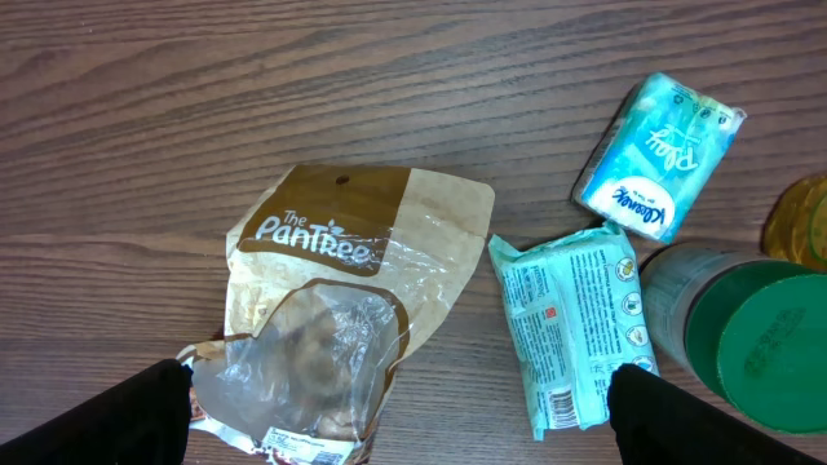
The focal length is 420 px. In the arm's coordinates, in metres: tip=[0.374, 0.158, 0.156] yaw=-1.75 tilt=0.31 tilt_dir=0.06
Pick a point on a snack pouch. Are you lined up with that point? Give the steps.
Snack pouch: pixel (357, 239)
Spot straight below the gripper: (428, 273)
Gap right in the picture ~ -0.034 m
Gap up in the picture ~ 0.017 m
Picture right, in the arm's axes = (cos(yaw), sin(yaw)) = (cos(-1.75), sin(-1.75)) = (-0.178, -0.984)
Picture up, in the arm's axes = (-sin(yaw), cos(yaw)) = (0.984, -0.178)
Move = gap right * picture right + gap up * picture up = -0.034 * (-0.178, -0.984) + 0.017 * (0.984, -0.178) = (0.023, 0.030) m
Goal = tip + move = (0.374, 0.158) + (0.023, 0.030) = (0.397, 0.188) m
Distance to move = sqrt(0.023**2 + 0.030**2) = 0.038 m
Lined up (within 0.02 m)? 0.038 >= 0.02, so no
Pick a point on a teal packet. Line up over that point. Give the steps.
Teal packet: pixel (570, 283)
Spot straight below the gripper: (428, 273)
Gap right in the picture ~ 0.075 m
Gap up in the picture ~ -0.008 m
Picture right, in the arm's axes = (cos(yaw), sin(yaw)) = (cos(-1.75), sin(-1.75)) = (-0.178, -0.984)
Picture up, in the arm's axes = (-sin(yaw), cos(yaw)) = (0.984, -0.178)
Move = gap right * picture right + gap up * picture up = 0.075 * (-0.178, -0.984) + (-0.008) * (0.984, -0.178) = (-0.021, -0.072) m
Goal = tip + move = (0.374, 0.158) + (-0.021, -0.072) = (0.353, 0.086) m
Distance to move = sqrt((-0.021)**2 + (-0.072)**2) = 0.075 m
Lined up before the move (within 0.02 m)? 0.075 >= 0.02, so no
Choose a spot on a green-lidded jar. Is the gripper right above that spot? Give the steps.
Green-lidded jar: pixel (733, 302)
Spot straight below the gripper: (428, 273)
Gap right in the picture ~ 0.123 m
Gap up in the picture ~ -0.002 m
Picture right, in the arm's axes = (cos(yaw), sin(yaw)) = (cos(-1.75), sin(-1.75)) = (-0.178, -0.984)
Picture up, in the arm's axes = (-sin(yaw), cos(yaw)) = (0.984, -0.178)
Move = gap right * picture right + gap up * picture up = 0.123 * (-0.178, -0.984) + (-0.002) * (0.984, -0.178) = (-0.024, -0.121) m
Goal = tip + move = (0.374, 0.158) + (-0.024, -0.121) = (0.350, 0.037) m
Distance to move = sqrt((-0.024)**2 + (-0.121)**2) = 0.123 m
Lined up (within 0.02 m)? 0.123 >= 0.02, so no
